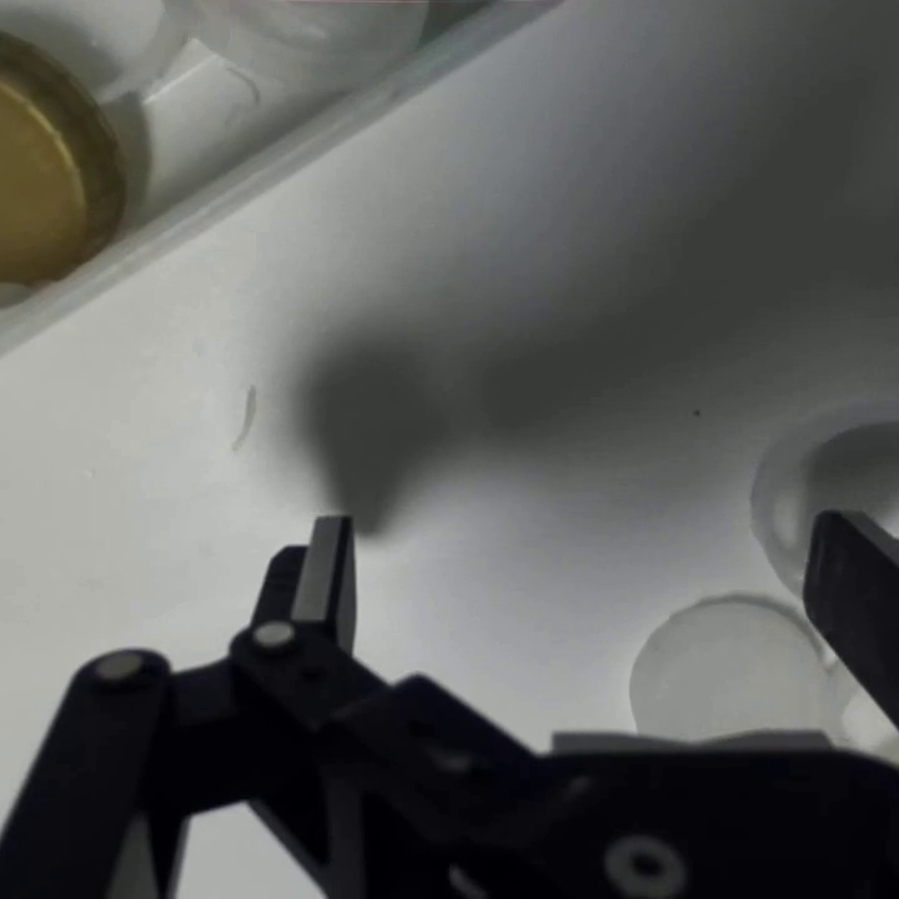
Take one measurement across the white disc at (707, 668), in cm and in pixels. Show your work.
Real size ≈ 4.0 cm
Opposite edges: (632, 668), (828, 668)
Apparent size = 828 − 632 = 196 px
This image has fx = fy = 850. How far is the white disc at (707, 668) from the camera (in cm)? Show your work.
Distance from the camera = focal length × real size ÷ apparent size = 850 × 4.0 ÷ 196 = 17.3 cm
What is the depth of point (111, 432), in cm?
16.7
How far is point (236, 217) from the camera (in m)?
0.151
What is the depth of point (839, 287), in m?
0.150
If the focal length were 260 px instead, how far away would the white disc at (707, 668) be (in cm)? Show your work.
Distance from the camera = focal length × real size ÷ apparent size = 260 × 4.0 ÷ 196 = 5.3 cm
